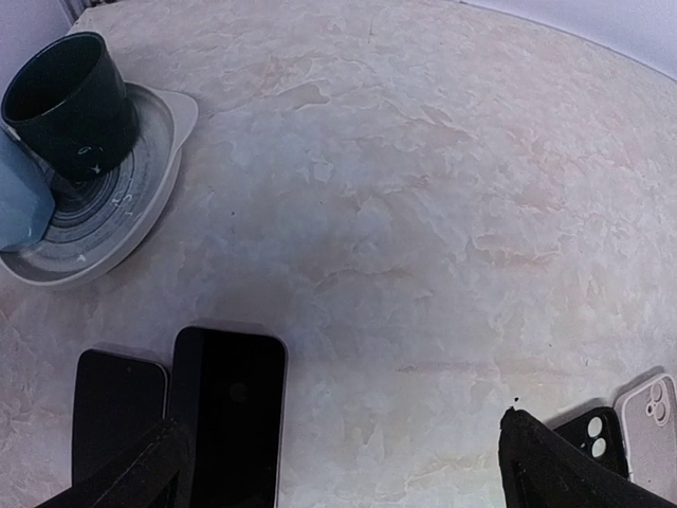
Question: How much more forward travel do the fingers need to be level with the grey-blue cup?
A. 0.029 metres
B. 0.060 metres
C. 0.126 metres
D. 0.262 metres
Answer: C.

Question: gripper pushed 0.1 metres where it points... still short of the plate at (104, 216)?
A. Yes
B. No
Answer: A.

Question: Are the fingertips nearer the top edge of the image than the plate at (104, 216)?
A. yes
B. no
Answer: B.

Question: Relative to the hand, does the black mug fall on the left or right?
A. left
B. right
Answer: A.

